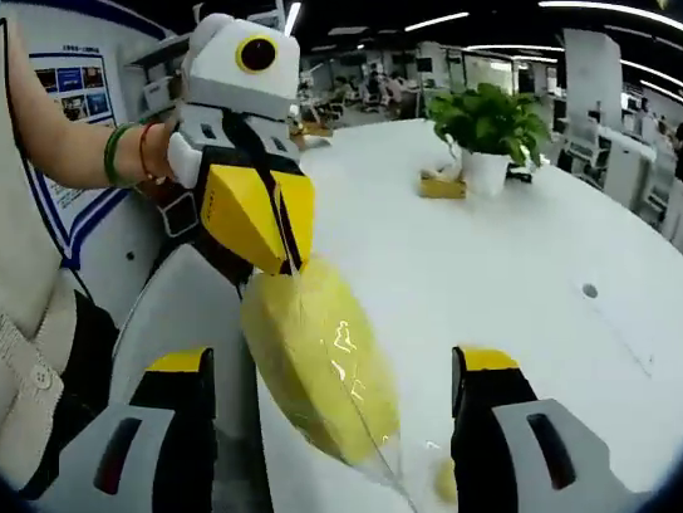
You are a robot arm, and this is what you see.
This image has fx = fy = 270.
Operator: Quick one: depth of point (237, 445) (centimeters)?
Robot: about 26.0 centimeters
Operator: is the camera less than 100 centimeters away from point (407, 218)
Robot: yes
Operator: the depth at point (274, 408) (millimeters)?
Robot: about 300 millimeters
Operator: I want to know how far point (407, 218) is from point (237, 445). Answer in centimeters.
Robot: about 58.0 centimeters
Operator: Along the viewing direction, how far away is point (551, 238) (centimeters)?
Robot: about 48.4 centimeters
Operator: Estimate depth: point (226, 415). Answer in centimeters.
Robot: about 29.4 centimeters
